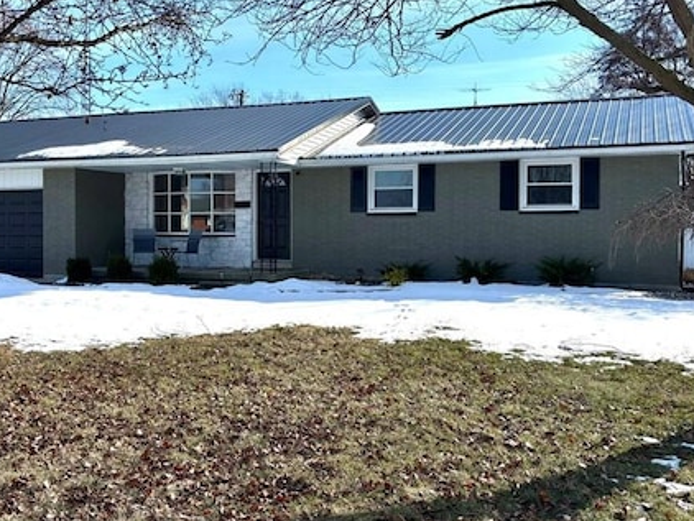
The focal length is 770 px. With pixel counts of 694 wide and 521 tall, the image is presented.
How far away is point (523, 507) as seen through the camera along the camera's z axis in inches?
164

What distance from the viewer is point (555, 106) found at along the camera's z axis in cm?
1796

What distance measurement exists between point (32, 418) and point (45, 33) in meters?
2.67

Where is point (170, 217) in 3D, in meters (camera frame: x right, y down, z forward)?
(-4.08, -0.99, 17.47)

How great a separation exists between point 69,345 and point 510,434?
487 centimetres

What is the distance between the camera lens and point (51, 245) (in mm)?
16467

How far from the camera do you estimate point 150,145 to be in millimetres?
16568

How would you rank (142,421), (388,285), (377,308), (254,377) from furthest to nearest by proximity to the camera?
1. (388,285)
2. (377,308)
3. (254,377)
4. (142,421)

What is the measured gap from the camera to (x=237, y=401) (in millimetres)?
5869

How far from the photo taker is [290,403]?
588 cm

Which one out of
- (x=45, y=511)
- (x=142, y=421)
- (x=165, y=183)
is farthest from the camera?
(x=165, y=183)

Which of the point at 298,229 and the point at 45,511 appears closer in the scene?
the point at 45,511

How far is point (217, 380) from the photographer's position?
257 inches

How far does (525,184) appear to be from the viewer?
14978 millimetres

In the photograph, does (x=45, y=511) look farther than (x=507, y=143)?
No

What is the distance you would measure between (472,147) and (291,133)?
150 inches

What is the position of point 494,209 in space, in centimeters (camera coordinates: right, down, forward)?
(285, -100, 1518)

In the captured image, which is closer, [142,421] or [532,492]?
[532,492]

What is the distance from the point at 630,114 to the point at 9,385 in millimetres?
13907

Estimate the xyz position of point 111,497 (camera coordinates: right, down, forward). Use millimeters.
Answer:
(-1241, 1243, 4010)

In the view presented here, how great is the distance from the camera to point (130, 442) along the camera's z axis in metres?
4.84

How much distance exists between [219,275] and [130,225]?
3.12 metres

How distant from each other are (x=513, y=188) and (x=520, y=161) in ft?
1.70
